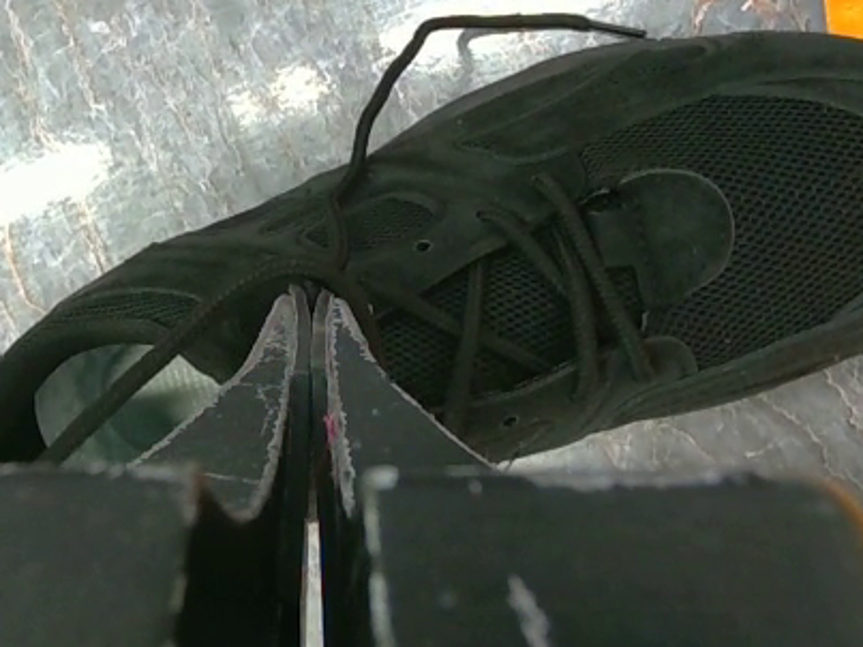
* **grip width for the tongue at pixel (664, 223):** 2.8 cm.
